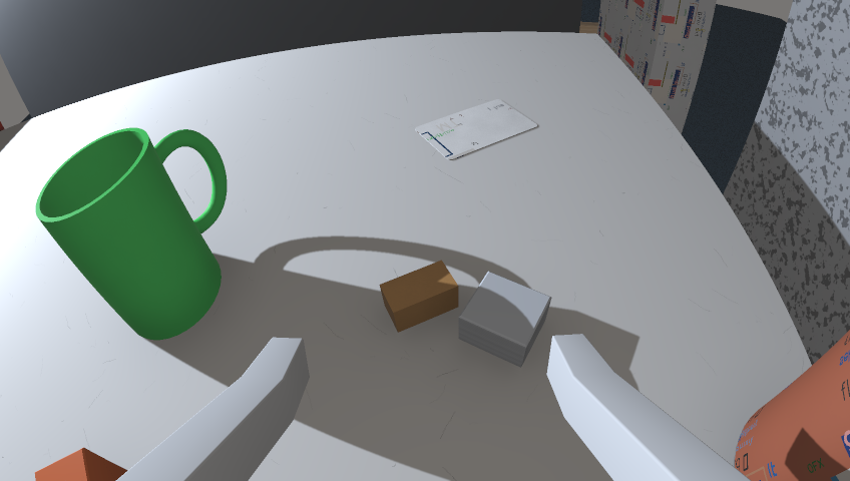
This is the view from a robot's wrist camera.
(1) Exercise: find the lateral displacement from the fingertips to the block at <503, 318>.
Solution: right by 1.4 inches
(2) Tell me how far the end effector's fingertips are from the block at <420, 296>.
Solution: 4.0 inches
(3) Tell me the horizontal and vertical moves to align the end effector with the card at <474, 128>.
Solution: right by 1.5 inches / up by 1.7 inches
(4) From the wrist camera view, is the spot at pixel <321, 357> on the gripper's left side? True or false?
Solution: true
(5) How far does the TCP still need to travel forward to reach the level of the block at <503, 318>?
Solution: 3.1 inches
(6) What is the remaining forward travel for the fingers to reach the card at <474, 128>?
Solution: 10.0 inches
